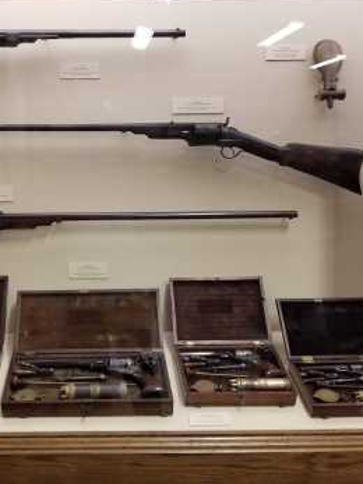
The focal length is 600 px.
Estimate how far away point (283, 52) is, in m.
1.956
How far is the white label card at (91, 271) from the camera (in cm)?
207.8
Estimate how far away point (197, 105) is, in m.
2.016
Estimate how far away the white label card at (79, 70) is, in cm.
197.1
